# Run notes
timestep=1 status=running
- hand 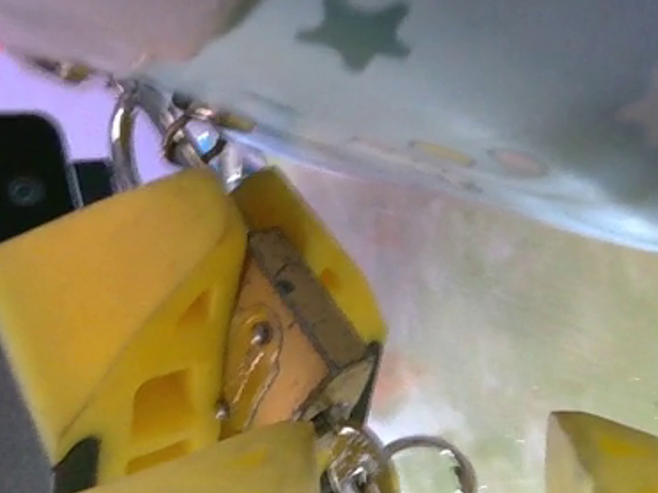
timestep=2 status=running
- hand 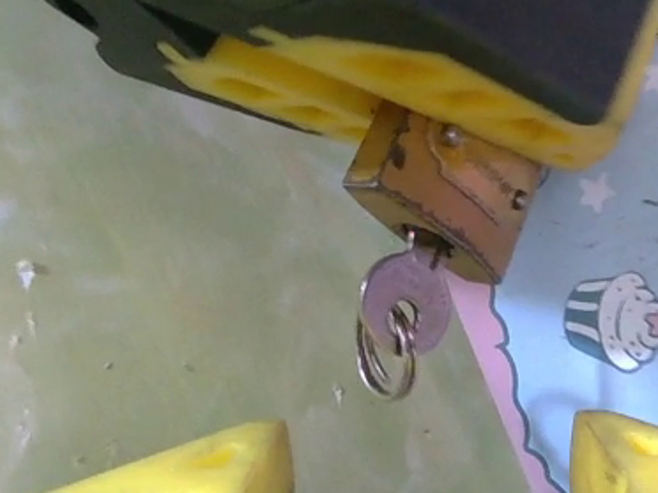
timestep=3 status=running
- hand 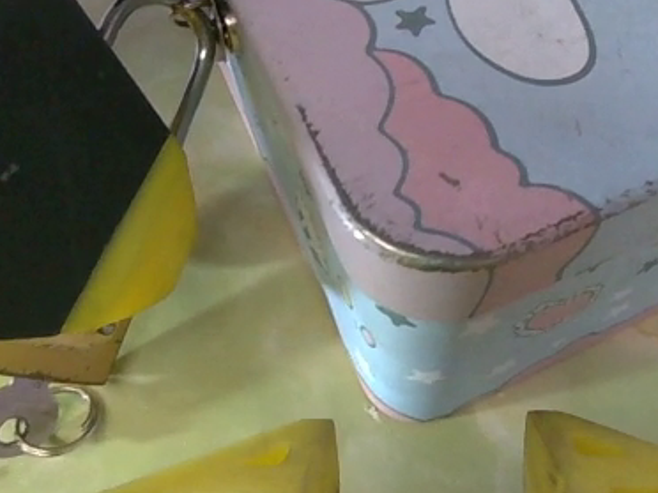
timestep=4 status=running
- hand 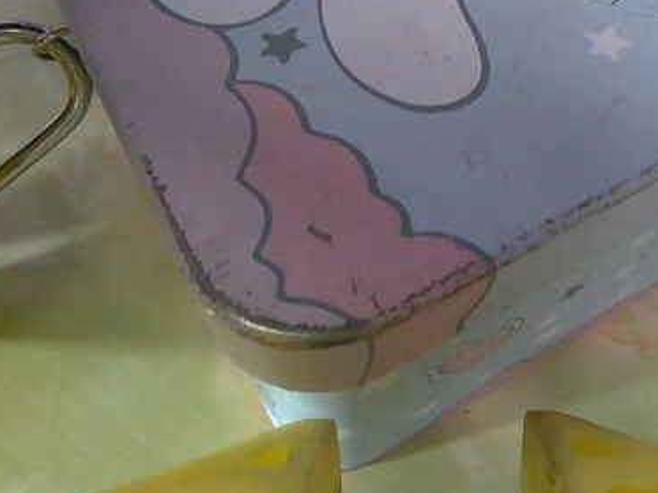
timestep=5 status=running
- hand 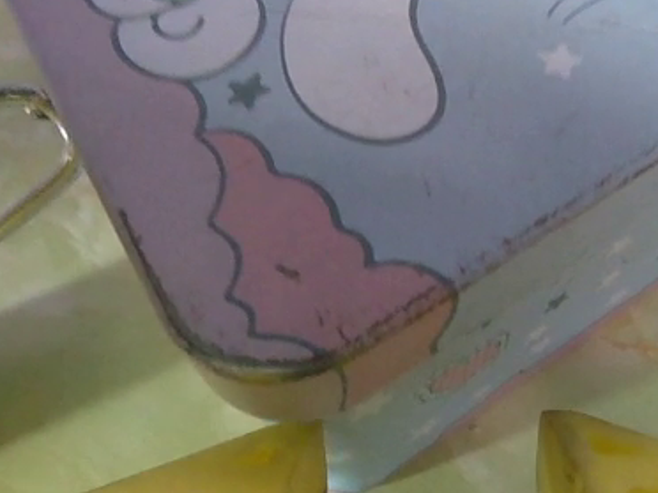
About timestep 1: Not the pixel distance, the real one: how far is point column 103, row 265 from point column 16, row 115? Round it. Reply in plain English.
About 0.10 m apart.
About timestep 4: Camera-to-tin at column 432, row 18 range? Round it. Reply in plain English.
Approximately 0.09 m.
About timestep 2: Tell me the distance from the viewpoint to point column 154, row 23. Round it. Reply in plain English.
That's 0.08 m.
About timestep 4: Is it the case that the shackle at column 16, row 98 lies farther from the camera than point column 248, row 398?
yes
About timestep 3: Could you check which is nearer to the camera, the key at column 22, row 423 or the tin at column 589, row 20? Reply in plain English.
It's the tin.
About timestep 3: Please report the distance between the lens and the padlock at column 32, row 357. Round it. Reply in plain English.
About 0.14 m from the camera.
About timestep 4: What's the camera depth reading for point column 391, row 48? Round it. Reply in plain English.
It's about 0.09 m away.
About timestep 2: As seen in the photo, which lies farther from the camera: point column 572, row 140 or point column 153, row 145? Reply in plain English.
That's point column 153, row 145.
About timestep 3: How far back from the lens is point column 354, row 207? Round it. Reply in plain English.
I'd say 0.08 m.
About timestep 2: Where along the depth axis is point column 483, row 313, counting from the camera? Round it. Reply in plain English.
0.13 m, roughly.
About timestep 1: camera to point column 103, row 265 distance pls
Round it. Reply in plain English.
It's roughly 0.10 m from the lens.
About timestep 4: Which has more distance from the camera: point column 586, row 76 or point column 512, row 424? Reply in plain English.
Point column 512, row 424 is more distant.
